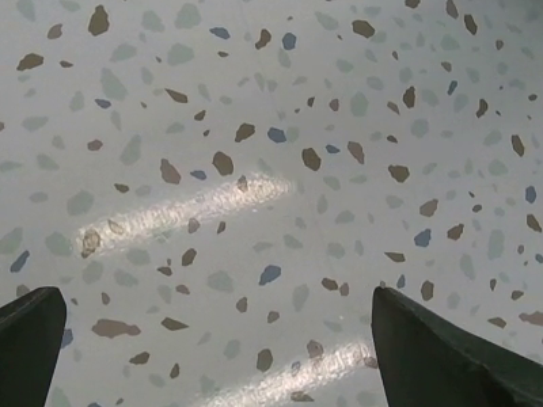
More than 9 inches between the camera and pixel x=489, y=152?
Yes
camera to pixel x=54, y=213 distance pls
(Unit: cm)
Roughly 34.8 centimetres
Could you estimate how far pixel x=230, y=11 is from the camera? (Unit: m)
Roughly 0.418 metres
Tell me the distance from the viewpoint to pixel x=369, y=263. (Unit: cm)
Roughly 41.6 centimetres
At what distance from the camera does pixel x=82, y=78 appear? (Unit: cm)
Roughly 37.1 centimetres
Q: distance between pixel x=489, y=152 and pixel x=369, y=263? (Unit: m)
Roughly 0.158 metres
